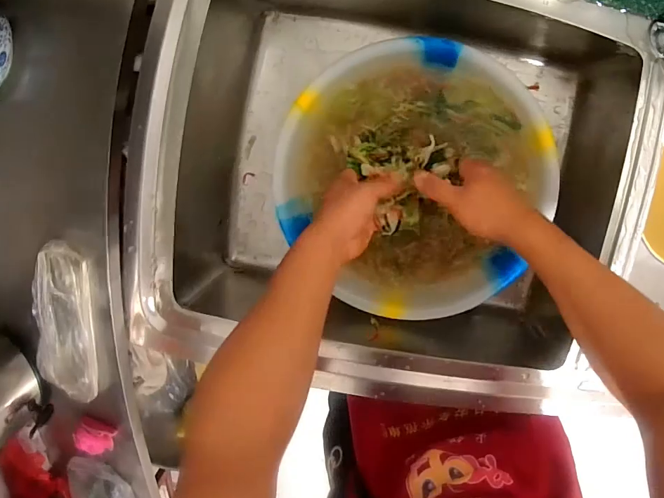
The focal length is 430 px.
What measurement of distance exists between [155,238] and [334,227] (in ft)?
0.759

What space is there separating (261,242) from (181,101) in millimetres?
294

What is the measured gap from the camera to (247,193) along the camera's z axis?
26.39 inches

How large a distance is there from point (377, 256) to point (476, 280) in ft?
0.472

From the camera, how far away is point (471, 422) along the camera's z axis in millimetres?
570

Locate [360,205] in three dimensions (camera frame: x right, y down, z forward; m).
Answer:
(0.030, -0.045, 0.451)

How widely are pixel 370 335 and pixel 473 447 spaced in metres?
0.208

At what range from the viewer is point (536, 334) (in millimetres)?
562

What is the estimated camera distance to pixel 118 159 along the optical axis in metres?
0.638

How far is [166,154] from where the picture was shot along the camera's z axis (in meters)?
0.473

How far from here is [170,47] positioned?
1.430 ft

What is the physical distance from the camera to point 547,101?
1.826 ft

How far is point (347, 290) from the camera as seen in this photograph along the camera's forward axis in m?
0.587

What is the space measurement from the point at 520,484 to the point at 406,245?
358mm

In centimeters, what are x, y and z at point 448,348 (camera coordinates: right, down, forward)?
(16.5, 14.5, 59.8)

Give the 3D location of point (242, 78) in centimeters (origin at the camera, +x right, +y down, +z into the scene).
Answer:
(-14.1, -24.6, 59.4)

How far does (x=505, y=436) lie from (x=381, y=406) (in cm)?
18.7

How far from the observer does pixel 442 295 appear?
58.0 cm
